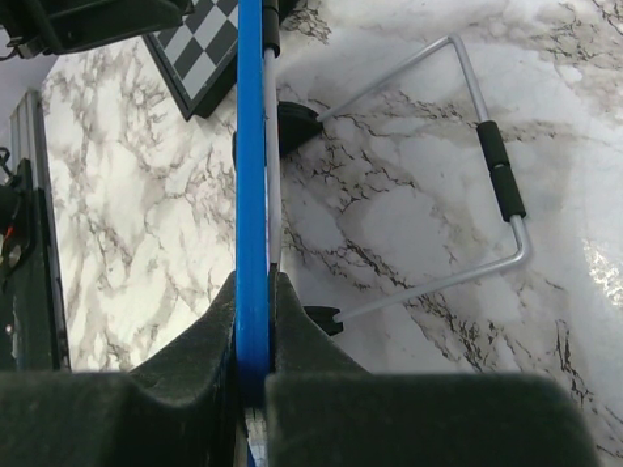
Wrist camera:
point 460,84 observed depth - 29.3 cm
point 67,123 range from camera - 69.5 cm
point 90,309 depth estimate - 49.0 cm
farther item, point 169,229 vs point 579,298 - point 169,229
